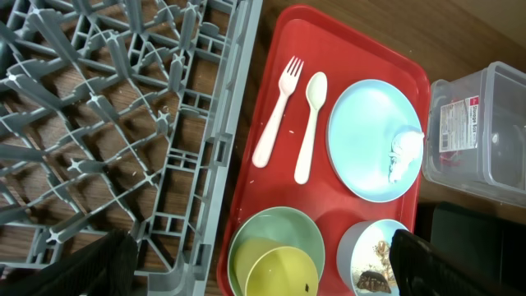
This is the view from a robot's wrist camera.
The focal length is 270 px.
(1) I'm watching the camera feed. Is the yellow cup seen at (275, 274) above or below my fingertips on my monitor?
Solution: Below
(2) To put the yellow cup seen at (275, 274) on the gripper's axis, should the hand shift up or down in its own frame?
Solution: Down
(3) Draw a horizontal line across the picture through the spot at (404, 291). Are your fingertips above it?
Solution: Yes
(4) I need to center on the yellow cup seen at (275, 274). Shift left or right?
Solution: Right
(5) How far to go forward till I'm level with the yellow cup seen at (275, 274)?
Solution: 0.144 m
